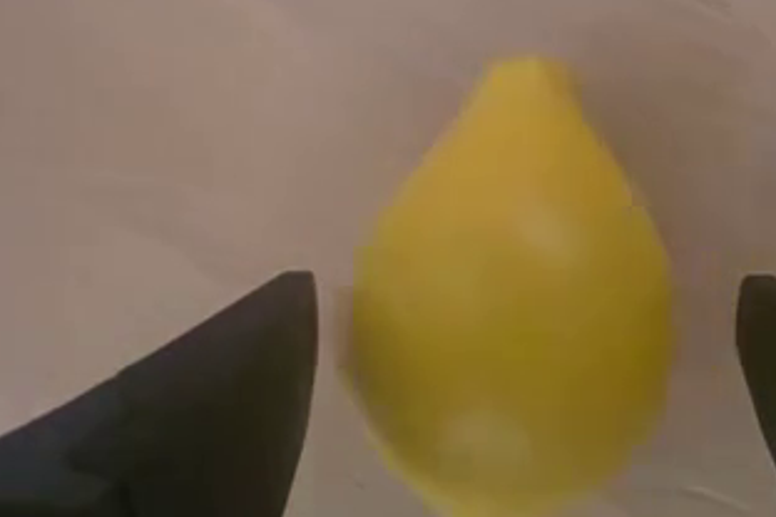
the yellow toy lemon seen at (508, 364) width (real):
4.2 cm
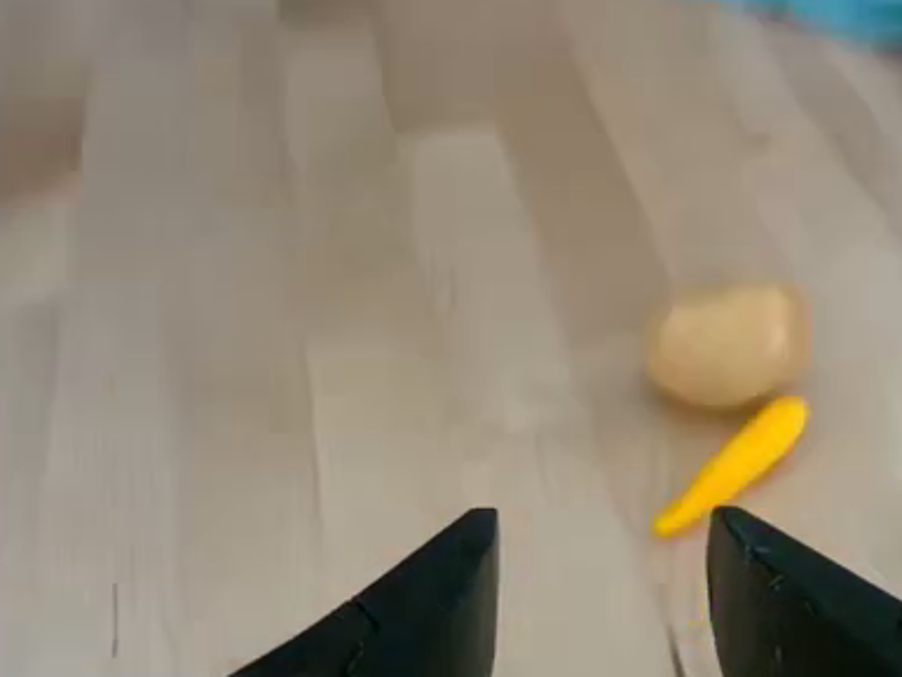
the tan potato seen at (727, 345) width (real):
3.8 cm
